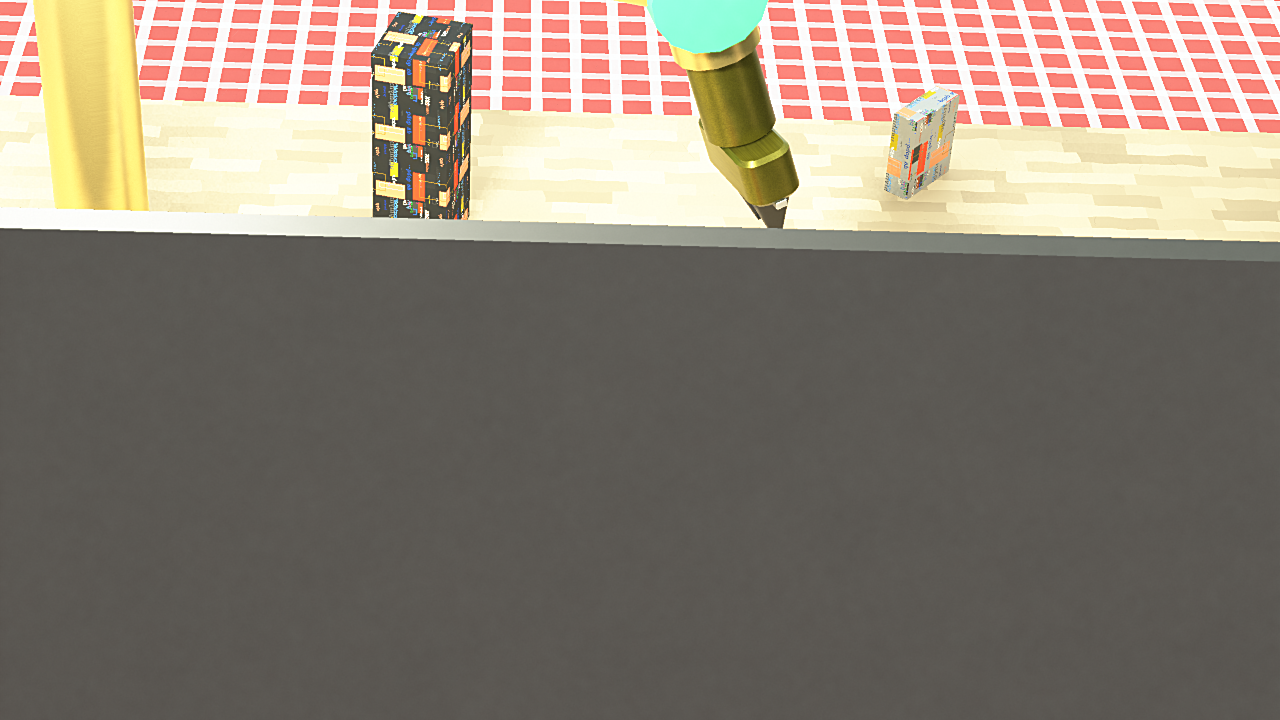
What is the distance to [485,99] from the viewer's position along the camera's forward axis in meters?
3.699

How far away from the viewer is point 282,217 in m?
1.412

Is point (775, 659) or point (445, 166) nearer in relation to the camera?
point (775, 659)

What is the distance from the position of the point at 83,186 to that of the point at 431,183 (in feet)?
1.350

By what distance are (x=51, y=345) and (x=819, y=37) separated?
2.579 meters

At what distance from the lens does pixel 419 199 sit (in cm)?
225.8

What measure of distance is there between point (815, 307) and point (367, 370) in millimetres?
256

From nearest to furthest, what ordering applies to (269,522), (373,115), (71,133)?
1. (269,522)
2. (71,133)
3. (373,115)

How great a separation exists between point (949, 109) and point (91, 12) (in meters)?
0.894

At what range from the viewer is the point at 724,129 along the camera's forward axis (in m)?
2.035

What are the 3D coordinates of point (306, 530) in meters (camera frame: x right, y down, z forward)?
(-0.198, 0.101, 1.525)

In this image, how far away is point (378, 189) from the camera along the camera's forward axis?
226.2cm

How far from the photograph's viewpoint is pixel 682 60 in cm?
200.3

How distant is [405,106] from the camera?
220.5cm

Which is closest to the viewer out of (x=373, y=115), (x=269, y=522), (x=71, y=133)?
(x=269, y=522)

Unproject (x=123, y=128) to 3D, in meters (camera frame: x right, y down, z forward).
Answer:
(-0.381, -0.171, 1.889)

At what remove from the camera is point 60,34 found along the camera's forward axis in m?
1.830

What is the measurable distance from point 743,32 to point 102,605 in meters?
0.704

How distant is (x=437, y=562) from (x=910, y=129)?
3.168 feet

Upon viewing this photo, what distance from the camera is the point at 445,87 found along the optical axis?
7.165ft

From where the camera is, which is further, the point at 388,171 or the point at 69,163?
the point at 388,171

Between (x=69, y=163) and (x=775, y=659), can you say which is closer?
(x=775, y=659)

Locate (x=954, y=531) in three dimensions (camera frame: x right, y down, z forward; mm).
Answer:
(189, 103, 1542)
